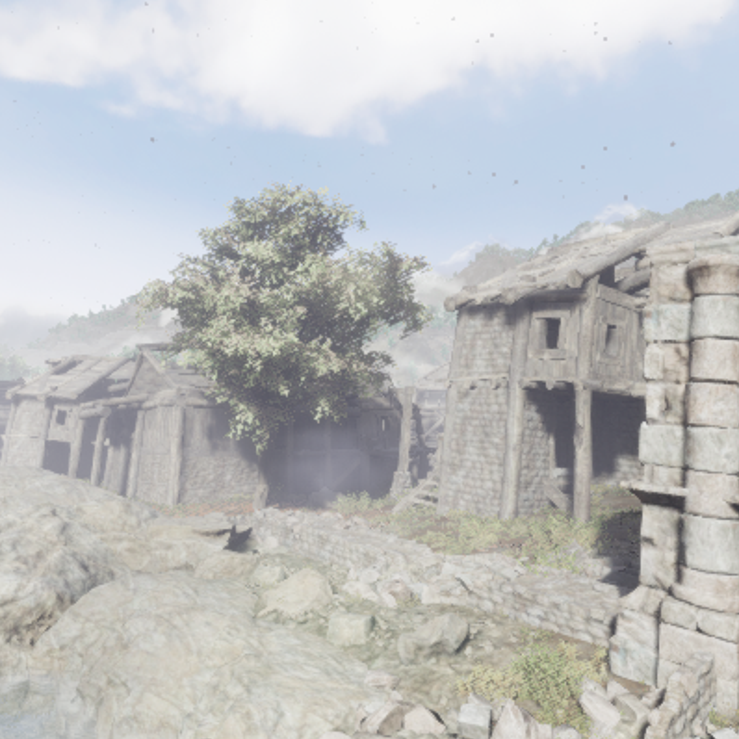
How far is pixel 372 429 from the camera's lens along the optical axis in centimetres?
3640

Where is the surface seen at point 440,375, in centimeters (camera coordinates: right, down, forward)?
(896, 87, 7647)

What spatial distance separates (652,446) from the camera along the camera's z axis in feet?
30.8

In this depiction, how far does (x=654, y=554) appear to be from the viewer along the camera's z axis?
923 cm

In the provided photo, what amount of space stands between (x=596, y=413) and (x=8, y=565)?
61.7 feet

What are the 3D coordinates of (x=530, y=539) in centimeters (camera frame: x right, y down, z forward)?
(423, 453, 1606)

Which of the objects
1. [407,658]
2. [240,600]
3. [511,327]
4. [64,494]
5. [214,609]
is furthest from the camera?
[64,494]

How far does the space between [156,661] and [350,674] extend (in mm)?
3529

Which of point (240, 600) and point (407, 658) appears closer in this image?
point (407, 658)

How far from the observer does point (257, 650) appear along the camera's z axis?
1003 cm

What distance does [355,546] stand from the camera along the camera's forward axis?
14848 mm

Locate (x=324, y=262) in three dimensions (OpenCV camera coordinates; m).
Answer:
(-1.64, -3.73, 20.73)

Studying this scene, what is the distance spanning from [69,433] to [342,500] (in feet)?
75.2

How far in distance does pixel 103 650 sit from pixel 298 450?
62.9ft

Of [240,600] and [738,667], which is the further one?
[240,600]

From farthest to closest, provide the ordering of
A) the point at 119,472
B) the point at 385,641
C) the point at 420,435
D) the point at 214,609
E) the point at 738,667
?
the point at 420,435 → the point at 119,472 → the point at 214,609 → the point at 385,641 → the point at 738,667

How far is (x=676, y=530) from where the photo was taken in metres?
9.06

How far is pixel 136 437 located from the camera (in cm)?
3178

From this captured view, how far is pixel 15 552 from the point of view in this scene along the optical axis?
13729 millimetres

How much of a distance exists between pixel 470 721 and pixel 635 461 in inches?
604

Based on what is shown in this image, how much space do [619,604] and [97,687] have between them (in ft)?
28.9

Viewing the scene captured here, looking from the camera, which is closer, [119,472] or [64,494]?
[64,494]

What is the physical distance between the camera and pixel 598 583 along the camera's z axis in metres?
11.7
